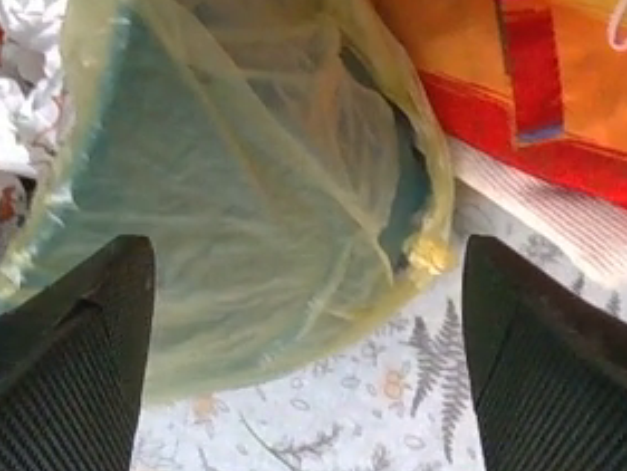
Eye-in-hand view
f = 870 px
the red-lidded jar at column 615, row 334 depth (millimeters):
no red-lidded jar in view
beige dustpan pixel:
not in the image
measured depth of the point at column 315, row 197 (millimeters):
279
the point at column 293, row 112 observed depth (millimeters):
261
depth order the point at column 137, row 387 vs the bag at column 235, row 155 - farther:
bag at column 235, row 155
